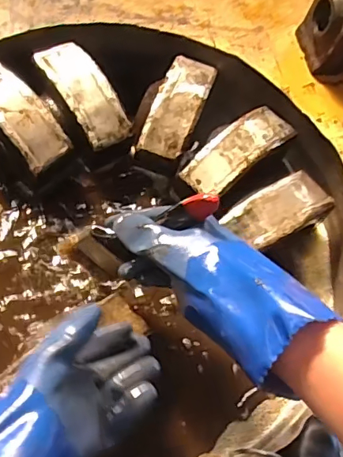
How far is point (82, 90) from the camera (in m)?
0.617
